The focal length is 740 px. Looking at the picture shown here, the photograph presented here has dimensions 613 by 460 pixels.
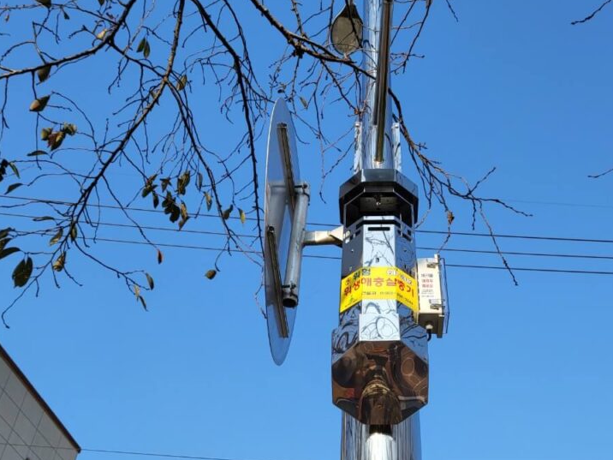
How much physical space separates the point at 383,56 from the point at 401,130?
1.77 meters

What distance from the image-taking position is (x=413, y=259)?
88.6 inches

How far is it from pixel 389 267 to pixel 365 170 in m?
0.37

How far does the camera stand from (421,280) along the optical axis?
2265 millimetres

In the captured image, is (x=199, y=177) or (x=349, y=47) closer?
(x=349, y=47)

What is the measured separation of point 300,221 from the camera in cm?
286

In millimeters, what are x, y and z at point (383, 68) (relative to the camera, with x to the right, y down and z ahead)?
(242, -506, 2337)

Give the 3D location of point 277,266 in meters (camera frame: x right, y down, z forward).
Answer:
(-0.10, 0.13, 2.63)

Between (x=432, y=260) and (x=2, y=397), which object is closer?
(x=432, y=260)

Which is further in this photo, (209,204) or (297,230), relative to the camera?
(209,204)

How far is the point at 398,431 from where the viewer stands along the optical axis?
1.90 metres

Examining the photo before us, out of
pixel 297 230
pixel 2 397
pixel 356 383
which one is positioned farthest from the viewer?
pixel 2 397

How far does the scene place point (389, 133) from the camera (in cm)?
266

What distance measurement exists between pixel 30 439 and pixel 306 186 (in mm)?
16186

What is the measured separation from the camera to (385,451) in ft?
6.00

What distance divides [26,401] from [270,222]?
54.0 ft

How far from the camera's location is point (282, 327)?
280cm

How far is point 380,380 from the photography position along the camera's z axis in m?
1.89

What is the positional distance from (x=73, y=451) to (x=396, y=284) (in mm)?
18741

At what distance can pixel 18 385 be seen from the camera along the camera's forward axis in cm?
1697

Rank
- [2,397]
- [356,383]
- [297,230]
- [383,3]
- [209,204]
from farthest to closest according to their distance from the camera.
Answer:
[2,397]
[209,204]
[297,230]
[383,3]
[356,383]

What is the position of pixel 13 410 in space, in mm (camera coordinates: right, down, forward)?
(-6484, 4004, 16610)

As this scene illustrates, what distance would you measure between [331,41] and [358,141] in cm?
77
